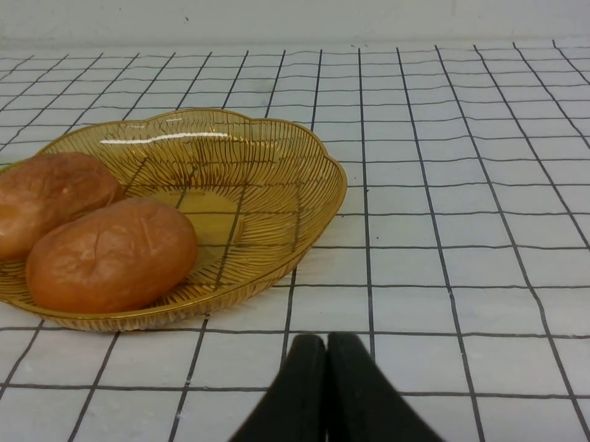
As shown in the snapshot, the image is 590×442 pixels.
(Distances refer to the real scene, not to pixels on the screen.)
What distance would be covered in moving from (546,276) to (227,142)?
261mm

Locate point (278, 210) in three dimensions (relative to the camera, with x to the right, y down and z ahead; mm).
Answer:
(-12, -8, 414)

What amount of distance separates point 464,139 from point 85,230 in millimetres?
342

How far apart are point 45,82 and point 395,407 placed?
0.690 metres

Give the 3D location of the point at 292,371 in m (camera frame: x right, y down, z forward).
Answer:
(0.000, 0.026, 0.097)

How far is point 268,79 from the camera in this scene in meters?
0.651

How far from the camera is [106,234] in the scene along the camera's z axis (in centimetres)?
30.2

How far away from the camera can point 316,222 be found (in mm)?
361

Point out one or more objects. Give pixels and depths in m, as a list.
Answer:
- amber plate (284,183): 0.434 m

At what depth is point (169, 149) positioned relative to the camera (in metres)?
0.464

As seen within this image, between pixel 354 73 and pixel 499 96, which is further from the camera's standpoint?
pixel 354 73

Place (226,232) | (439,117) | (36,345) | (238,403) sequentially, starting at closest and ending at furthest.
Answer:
(238,403) → (36,345) → (226,232) → (439,117)

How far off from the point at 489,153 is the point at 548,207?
0.088 m

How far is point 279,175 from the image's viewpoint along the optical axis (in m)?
0.440

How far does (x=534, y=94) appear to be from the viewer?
1.894 ft

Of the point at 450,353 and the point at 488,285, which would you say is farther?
the point at 488,285

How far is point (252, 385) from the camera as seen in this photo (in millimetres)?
286

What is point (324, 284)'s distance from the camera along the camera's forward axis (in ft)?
1.144
